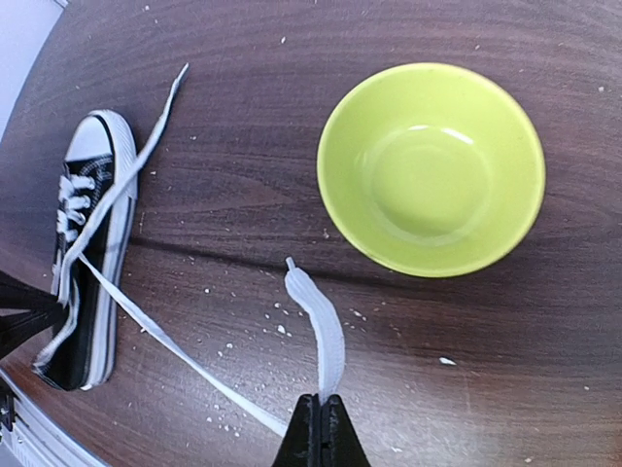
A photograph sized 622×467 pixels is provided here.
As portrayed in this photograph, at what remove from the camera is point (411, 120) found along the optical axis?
0.610ft

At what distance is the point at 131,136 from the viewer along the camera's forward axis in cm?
26.4

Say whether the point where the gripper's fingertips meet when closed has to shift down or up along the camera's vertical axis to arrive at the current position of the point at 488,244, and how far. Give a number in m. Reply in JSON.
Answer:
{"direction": "up", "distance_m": 0.048}

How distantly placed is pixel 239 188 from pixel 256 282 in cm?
6.8

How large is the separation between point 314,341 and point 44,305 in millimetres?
201

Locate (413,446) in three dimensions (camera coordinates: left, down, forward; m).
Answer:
(-0.060, 0.132, 0.167)

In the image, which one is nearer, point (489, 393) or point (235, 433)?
point (489, 393)

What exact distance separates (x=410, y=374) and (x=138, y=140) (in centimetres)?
29.6

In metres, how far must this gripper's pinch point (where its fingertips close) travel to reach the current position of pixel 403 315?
0.107

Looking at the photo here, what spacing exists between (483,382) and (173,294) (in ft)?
0.725

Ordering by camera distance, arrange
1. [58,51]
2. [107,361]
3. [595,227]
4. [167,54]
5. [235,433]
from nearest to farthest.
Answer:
[595,227] → [235,433] → [107,361] → [167,54] → [58,51]

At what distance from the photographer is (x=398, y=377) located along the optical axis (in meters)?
0.179

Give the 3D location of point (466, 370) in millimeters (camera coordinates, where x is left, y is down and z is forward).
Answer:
(-89, 82, 169)

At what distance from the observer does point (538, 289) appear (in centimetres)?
16.6

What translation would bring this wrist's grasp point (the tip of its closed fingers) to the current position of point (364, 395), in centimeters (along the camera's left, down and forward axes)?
(-2.8, 4.5, 9.0)

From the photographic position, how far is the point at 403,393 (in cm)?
17.6

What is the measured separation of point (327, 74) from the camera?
231 mm

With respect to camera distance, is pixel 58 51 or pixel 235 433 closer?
pixel 235 433

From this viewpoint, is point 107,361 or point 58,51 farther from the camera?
point 58,51

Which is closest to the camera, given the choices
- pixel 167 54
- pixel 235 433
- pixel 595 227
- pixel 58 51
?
pixel 595 227

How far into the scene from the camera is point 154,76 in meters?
0.287

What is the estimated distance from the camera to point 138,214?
10.01 inches

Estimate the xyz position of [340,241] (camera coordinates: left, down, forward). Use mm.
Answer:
(-15, 6, 205)

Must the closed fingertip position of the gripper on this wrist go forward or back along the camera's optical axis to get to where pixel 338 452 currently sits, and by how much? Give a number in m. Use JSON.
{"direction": "back", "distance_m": 0.031}

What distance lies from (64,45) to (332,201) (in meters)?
0.592

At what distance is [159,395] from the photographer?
218 mm

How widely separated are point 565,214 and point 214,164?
0.250m
